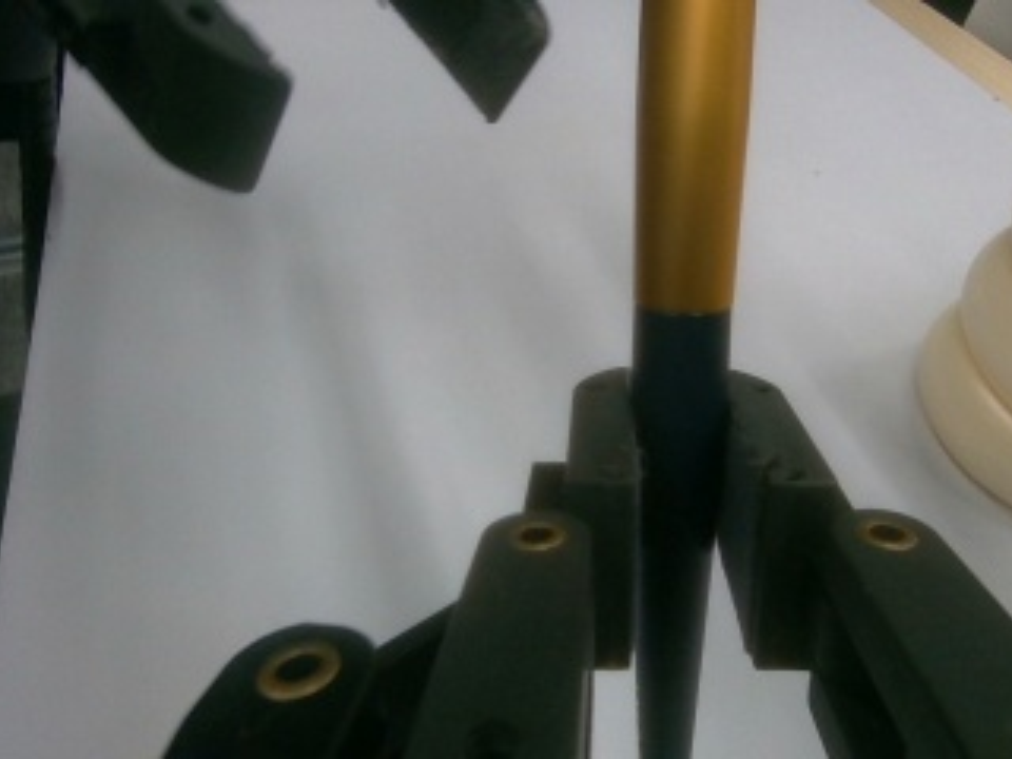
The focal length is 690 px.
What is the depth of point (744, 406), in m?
0.088
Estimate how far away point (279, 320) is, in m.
0.248
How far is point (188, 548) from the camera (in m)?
0.193
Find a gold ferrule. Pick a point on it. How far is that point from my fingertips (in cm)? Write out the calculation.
Where the fingertips would meet: at (660, 419), depth: about 11.2 cm
Gold ferrule: at (697, 156), depth: about 7.5 cm
Ahead = object depth - fingertip depth = 7.5 - 11.2 = -3.7 cm
Right of the fingertips: about 0.1 cm
Down from the fingertips: about -3.1 cm
Straight-line distance = sqrt(ahead^2 + right^2 + down^2) = sqrt((-3.7)^2 + 0.1^2 + (-3.1)^2) = 4.8 cm
